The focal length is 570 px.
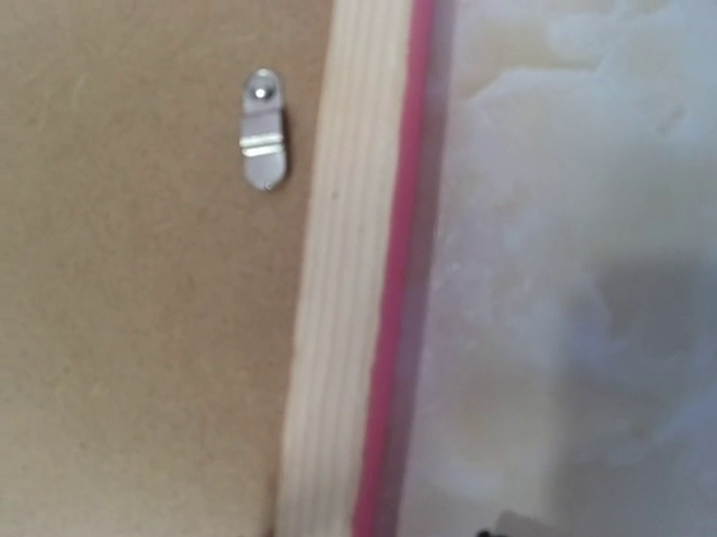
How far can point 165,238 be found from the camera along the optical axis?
0.350ft

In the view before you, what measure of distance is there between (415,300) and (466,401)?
0.02 metres

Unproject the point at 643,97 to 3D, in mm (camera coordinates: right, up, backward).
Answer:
(50, 30, -90)

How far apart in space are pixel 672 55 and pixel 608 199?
0.03m

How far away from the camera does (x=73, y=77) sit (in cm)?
11.3

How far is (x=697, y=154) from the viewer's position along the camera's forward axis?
8.9cm

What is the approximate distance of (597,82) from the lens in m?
0.09

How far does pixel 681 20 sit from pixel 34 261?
0.449 feet

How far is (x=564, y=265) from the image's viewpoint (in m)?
0.09

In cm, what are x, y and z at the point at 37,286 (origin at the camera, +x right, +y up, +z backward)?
(-6.8, -0.4, -11.4)

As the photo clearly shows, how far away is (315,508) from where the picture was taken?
89mm

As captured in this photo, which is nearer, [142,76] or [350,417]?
[350,417]

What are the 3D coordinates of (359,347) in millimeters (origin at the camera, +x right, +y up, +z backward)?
(1, -12, -86)

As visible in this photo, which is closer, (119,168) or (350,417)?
(350,417)

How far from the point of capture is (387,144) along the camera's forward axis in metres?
0.09

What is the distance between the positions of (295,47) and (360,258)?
0.141 feet

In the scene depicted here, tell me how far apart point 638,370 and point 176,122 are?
0.10m

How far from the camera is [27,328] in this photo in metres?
0.11

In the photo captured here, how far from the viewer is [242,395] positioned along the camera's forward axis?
0.333 feet

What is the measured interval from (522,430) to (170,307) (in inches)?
2.68
